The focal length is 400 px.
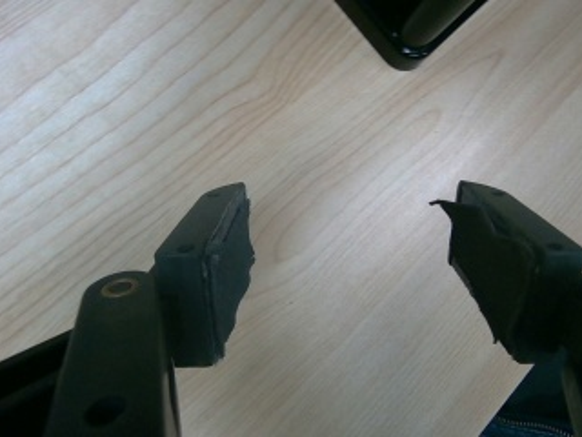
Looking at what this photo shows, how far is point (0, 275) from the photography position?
15.1 cm

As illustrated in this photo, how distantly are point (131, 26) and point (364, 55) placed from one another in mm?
99

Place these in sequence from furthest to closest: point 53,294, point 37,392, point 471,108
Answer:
point 471,108 > point 53,294 > point 37,392

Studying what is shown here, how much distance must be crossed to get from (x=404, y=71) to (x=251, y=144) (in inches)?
3.16

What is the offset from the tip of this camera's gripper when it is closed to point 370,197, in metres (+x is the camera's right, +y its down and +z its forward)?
(0.017, -0.011, 0.065)

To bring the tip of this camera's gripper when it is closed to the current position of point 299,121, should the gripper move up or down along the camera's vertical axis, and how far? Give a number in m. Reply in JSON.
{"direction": "up", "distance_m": 0.044}

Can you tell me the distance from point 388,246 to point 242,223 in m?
0.097

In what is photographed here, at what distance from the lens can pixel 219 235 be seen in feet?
0.268

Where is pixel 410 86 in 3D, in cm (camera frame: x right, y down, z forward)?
(5.6, -6.2, 18.2)

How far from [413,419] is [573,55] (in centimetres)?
20.4

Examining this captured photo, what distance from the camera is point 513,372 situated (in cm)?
18.3

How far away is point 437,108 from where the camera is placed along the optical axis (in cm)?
18.3

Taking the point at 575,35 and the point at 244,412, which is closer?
the point at 244,412

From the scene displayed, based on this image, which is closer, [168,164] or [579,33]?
[168,164]

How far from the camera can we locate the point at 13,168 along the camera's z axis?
0.154 m

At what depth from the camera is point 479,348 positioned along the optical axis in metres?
0.181

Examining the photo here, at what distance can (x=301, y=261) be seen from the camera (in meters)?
0.169

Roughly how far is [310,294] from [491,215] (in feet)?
0.316

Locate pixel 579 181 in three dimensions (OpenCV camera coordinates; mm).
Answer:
(152, -20, 195)

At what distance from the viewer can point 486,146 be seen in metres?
0.187

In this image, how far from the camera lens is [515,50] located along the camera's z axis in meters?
0.193

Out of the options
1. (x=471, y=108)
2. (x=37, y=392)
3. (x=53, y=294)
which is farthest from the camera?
(x=471, y=108)

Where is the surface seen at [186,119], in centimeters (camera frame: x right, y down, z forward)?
(-4.2, -4.0, 16.5)

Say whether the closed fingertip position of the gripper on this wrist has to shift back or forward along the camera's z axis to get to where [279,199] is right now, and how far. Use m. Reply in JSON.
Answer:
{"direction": "forward", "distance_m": 0.059}

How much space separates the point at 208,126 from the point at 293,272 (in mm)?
70

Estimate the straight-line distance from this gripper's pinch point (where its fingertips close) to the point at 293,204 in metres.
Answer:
0.063

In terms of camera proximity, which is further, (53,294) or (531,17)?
(531,17)
